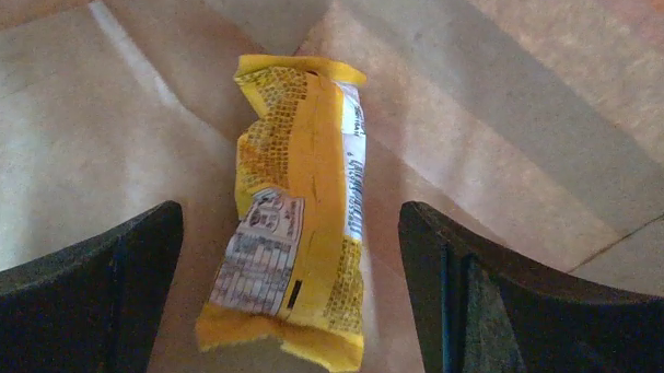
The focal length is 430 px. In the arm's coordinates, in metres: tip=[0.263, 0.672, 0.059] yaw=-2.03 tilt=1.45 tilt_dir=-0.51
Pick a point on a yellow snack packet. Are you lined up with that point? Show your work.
Yellow snack packet: pixel (298, 222)
Spot straight below the gripper: (291, 208)
Offset right in the image ≈ 0.000 m
Offset up in the image ≈ -0.008 m
Image right, in the arm's axes = (cos(yaw), sin(yaw)) = (cos(-2.03), sin(-2.03)) = (-0.443, -0.896)
Image up, in the arm's axes = (-sin(yaw), cos(yaw)) = (0.896, -0.443)
Move = offset right · image right + offset up · image up = 0.000 · (-0.443, -0.896) + (-0.008) · (0.896, -0.443) = (-0.007, 0.004) m
New position = tip + move = (0.263, 0.672) + (-0.007, 0.004) = (0.256, 0.676) m
Distance to move = √((-0.007)² + 0.004²) = 0.008 m
Lined up (within 0.02 m)? 0.008 < 0.02, so yes
